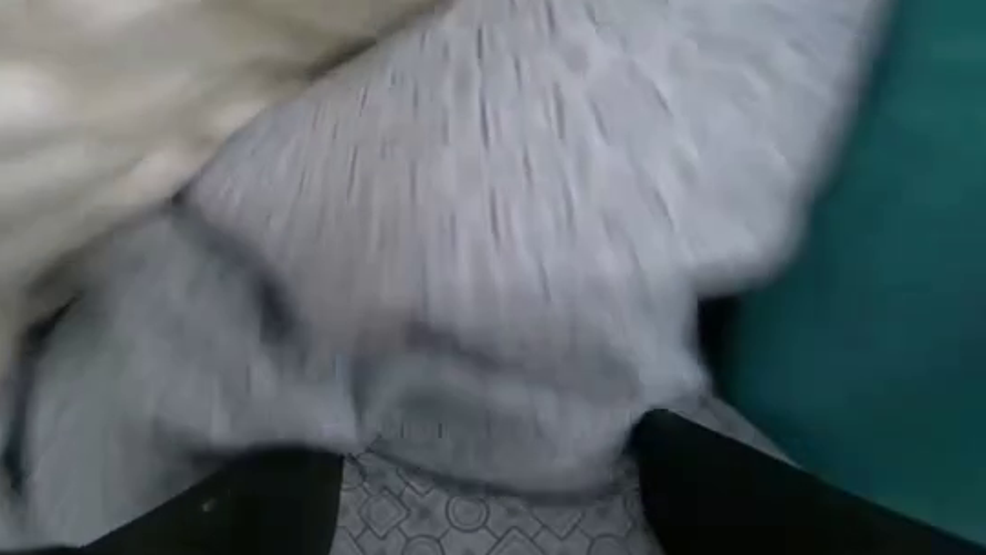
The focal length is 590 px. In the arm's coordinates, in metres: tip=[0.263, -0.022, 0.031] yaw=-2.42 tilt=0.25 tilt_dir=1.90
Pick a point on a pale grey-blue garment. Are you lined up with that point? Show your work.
Pale grey-blue garment: at (488, 366)
Going straight down, the gripper lands at: (500, 430)
Offset right in the image ≈ -0.003 m
Offset up in the image ≈ 0.020 m
Image right, in the arm's axes = (cos(yaw), sin(yaw)) = (cos(-2.42), sin(-2.42)) = (-0.751, -0.661)
Image up, in the arm's axes = (-sin(yaw), cos(yaw)) = (0.661, -0.751)
Move = offset right × image right + offset up × image up = -0.003 × (-0.751, -0.661) + 0.020 × (0.661, -0.751) = (0.015, -0.013) m
New position = tip + move = (0.263, -0.022) + (0.015, -0.013) = (0.278, -0.035) m
Distance to move = √(0.015² + (-0.013)²) = 0.01985 m
Lined up (within 0.02 m)? 0.01985 < 0.02, so yes
